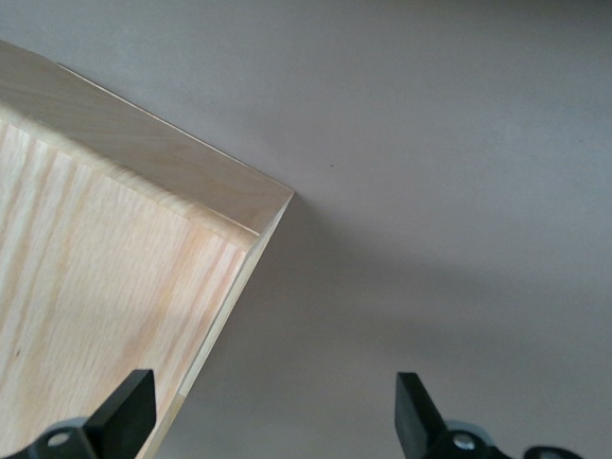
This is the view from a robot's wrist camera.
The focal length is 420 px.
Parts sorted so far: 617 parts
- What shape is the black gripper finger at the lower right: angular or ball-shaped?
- Angular
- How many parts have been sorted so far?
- 617 parts
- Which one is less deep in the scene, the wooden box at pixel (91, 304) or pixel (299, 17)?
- the wooden box at pixel (91, 304)
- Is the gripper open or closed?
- Open
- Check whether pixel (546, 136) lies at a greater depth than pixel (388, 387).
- nope
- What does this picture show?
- A light wooden tray or open box with raised sides sits on a plain grey surface, with two black gripper fingers at the bottom edge.
